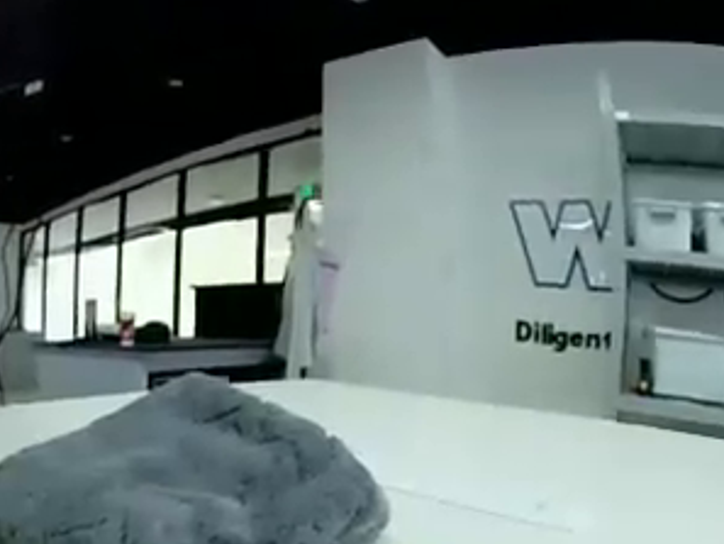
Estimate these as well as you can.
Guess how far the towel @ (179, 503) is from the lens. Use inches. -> approx. 7.5in
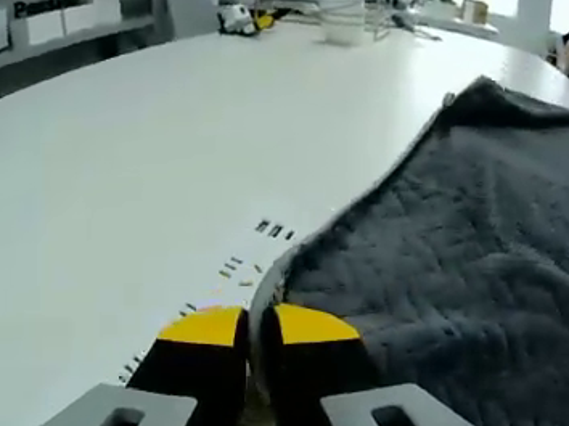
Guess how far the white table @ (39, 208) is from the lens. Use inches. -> approx. 8.9in
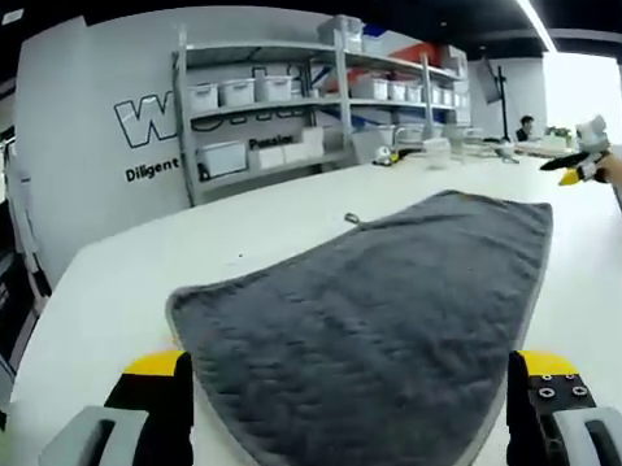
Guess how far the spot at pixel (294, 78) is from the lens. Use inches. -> approx. 109.8in
